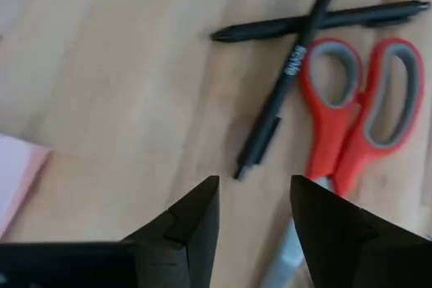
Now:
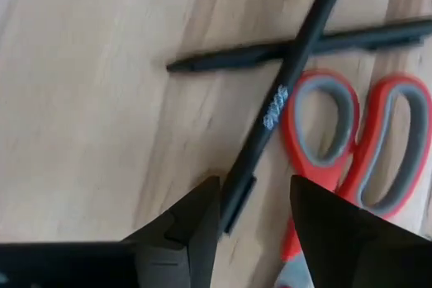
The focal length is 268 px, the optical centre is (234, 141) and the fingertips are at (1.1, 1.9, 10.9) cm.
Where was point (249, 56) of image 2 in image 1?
[274, 26]
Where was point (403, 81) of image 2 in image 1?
[397, 43]
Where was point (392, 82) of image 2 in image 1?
[388, 44]
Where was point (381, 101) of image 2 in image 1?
[380, 58]
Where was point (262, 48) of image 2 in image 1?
[283, 21]
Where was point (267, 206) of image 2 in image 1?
[292, 140]
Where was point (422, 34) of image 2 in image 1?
[411, 14]
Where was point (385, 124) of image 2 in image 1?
[385, 77]
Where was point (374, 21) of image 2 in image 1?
[372, 4]
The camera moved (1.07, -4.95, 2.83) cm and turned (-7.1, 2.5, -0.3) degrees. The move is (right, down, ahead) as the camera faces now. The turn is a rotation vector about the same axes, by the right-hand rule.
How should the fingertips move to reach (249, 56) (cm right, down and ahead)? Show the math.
Same point in image 1: (274, 26)
Lens distortion: small
Without the rotation = (274, 26) rotated by (7.1, -2.5, 0.3) degrees = (265, -15)
Disparity in y = -15 - 56 = -71 px
Pixels from centre = -15 - 141 = -156 px
Depth = (focal length × move down - pixels from centre × move ahead) / disparity = (268 × (-4.95) - (-156) × 2.83) / (-71) = (-1326.6 - (-441.48)) / (-71) = -885.12 / (-71) = 12.5 cm
Right of the camera = (x - centre x) × depth / focal length = (249 - 234) × 12.5 / 268 = 0.7 cm
Down from the camera = (y - centre y) × depth / focal length = (56 - 141) × 12.5 / 268 = -4.0 cm
From the fingertips = (right, down, depth) - fingertips = (0.7, -4.0, 12.5) - (1.1, 1.9, 10.9) = (-0.4, -5.9, 1.6) cm
Is that point where the fingertips would close? no
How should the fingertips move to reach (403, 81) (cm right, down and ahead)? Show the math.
Same point in image 1: (397, 43)
Lens distortion: small
Without the rotation = (397, 43) rotated by (7.1, -2.5, 0.3) degrees = (390, 7)
Disparity in y = 7 - 81 = -74 px
Pixels from centre = 7 - 141 = -134 px
Depth = (focal length × move down - pixels from centre × move ahead) / disparity = (268 × (-4.95) - (-134) × 2.83) / (-74) = (-1326.6 - (-379.22)) / (-74) = -947.38 / (-74) = 12.8 cm
Right of the camera = (x - centre x) × depth / focal length = (403 - 234) × 12.8 / 268 = 8.1 cm
Down from the camera = (y - centre y) × depth / focal length = (81 - 141) × 12.8 / 268 = -2.9 cm
From the fingertips = (right, down, depth) - fingertips = (8.1, -2.9, 12.8) - (1.1, 1.9, 10.9) = (7.0, -4.8, 1.9) cm
Is that point where the fingertips would close? no
